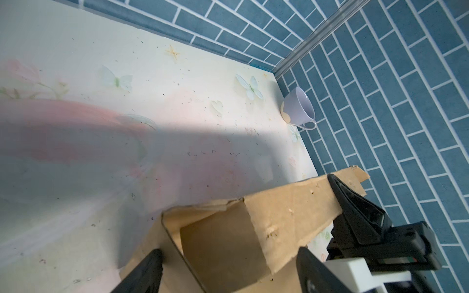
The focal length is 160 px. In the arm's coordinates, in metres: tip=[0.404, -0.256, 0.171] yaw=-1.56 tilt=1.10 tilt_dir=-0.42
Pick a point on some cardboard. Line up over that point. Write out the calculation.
Cardboard: at (274, 215)
Where the gripper would land: (144, 254)
Error right in the picture ≈ 0.042 m
Error up in the picture ≈ 0.025 m
Picture right, in the arm's axes = (cos(yaw), sin(yaw)) = (cos(-1.56), sin(-1.56)) = (0.011, -1.000)
Picture up, in the arm's axes = (-sin(yaw), cos(yaw)) = (1.000, 0.011)
Move = error right × picture right + error up × picture up = 0.042 × (0.011, -1.000) + 0.025 × (1.000, 0.011) = (0.025, -0.042) m
New position = tip + move = (0.404, -0.256) + (0.025, -0.042) = (0.429, -0.298) m
Distance to move = √(0.025² + (-0.042)²) = 0.049 m
Lined up already (within 0.02 m)? 0.049 ≥ 0.02, so no
